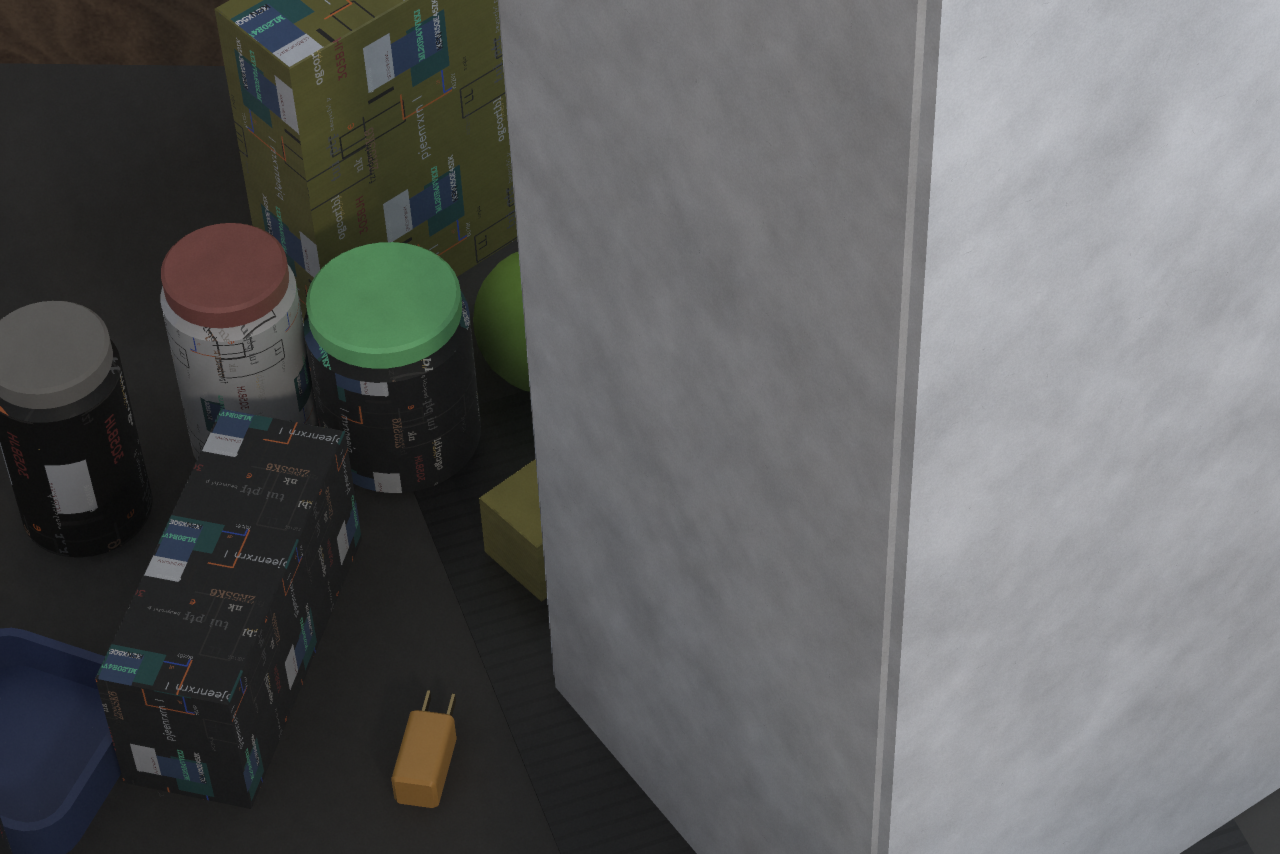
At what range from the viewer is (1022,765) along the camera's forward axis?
4.162ft

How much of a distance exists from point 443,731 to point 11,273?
433 mm

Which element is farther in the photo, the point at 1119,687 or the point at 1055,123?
the point at 1119,687

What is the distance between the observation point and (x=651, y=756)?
143.4 cm

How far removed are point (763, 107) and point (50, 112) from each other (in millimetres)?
884

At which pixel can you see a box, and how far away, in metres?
(371,126), 1.576 metres

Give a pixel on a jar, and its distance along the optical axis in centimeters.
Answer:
(235, 328), 151.4 centimeters

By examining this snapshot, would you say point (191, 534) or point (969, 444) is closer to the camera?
point (969, 444)

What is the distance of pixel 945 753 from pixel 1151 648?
0.374 ft

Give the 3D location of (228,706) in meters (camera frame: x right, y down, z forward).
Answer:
(-0.193, 0.131, 1.404)

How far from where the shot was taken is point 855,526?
3.656 ft

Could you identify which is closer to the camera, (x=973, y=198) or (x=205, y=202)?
(x=973, y=198)

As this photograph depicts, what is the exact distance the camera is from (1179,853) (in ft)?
4.710

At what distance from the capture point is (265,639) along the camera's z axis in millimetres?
1443

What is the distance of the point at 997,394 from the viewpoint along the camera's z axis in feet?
3.483

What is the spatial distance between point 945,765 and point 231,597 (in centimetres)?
39.4

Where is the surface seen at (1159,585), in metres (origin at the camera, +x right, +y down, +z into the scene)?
(0.215, 0.066, 1.237)

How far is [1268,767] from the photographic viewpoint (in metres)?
1.434

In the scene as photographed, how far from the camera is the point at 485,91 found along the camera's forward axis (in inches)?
64.00
